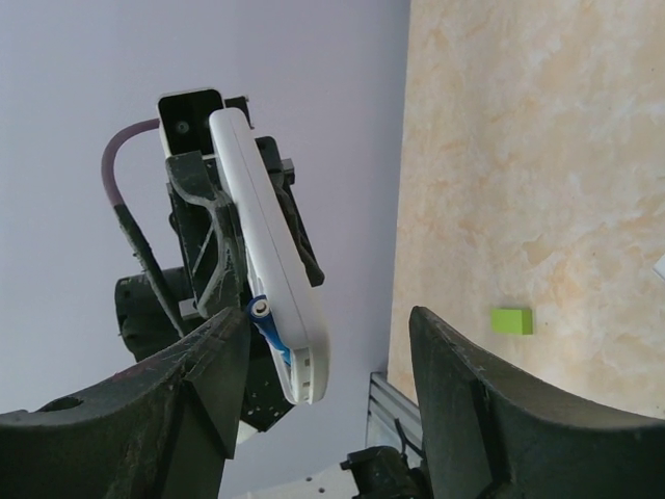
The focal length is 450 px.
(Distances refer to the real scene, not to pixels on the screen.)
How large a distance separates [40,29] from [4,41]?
0.158 feet

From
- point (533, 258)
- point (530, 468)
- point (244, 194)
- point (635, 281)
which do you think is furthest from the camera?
point (533, 258)

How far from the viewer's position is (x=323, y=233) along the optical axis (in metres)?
0.779

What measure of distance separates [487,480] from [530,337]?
1.373 ft

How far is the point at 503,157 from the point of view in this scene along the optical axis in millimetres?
503

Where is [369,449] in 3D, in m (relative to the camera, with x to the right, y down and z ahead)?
(0.042, 0.228, 0.509)

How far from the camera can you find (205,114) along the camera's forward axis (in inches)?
11.49

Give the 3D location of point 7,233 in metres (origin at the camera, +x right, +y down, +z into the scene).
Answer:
(-0.462, -0.023, 0.640)

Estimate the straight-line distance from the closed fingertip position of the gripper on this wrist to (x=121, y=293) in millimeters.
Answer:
219

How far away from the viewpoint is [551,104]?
0.437m

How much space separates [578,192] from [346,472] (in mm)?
369

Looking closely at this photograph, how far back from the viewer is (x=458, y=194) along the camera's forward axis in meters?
0.584

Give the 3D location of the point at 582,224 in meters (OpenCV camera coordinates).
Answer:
(0.224, -0.023, 0.396)

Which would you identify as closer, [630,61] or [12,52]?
[630,61]

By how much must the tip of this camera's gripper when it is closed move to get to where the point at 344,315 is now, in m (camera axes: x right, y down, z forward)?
(0.023, 0.096, 0.651)

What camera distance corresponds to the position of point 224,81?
2.346 feet

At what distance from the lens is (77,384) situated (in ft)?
2.222

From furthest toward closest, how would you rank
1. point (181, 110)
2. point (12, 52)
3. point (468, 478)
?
point (12, 52) > point (181, 110) > point (468, 478)

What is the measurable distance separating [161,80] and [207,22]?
11.8 cm

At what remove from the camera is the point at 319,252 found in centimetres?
77.9

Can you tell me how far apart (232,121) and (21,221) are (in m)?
0.598

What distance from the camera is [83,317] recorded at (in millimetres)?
674

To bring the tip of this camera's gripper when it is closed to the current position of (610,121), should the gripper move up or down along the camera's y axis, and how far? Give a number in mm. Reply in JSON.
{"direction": "up", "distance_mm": 130}

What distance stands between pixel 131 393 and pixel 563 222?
0.426 metres

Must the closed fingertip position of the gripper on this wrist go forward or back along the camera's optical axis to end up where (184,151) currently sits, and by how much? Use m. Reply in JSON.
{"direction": "forward", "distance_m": 0.146}

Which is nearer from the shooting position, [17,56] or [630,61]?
[630,61]

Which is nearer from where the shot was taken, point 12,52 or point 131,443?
point 131,443
